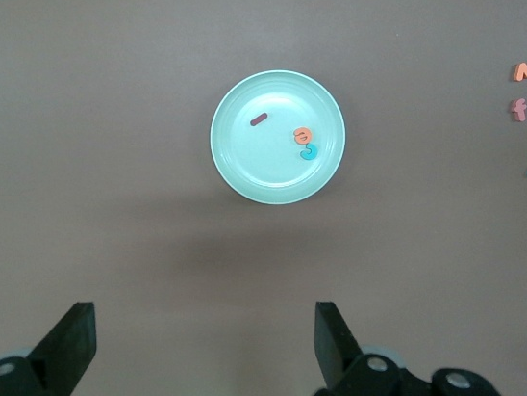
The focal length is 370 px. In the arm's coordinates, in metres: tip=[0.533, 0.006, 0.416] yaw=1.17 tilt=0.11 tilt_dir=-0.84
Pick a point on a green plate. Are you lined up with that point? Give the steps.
Green plate: at (256, 171)
Going straight down, the gripper lands at: (235, 159)
Offset right in the image ~ 0.031 m
Offset up in the image ~ -0.019 m
Image right, in the arm's axes = (cos(yaw), sin(yaw)) = (cos(1.17), sin(1.17)) = (0.390, 0.921)
Image up, in the arm's axes = (-sin(yaw), cos(yaw)) = (-0.921, 0.390)
Move = offset right * image right + offset up * image up = 0.031 * (0.390, 0.921) + (-0.019) * (-0.921, 0.390) = (0.030, 0.021) m
Goal = tip + move = (0.533, 0.006) + (0.030, 0.021) = (0.563, 0.027) m
Length of the move = sqrt(0.030**2 + 0.021**2) = 0.037 m
Lined up (within 0.02 m)? 0.037 >= 0.02, so no
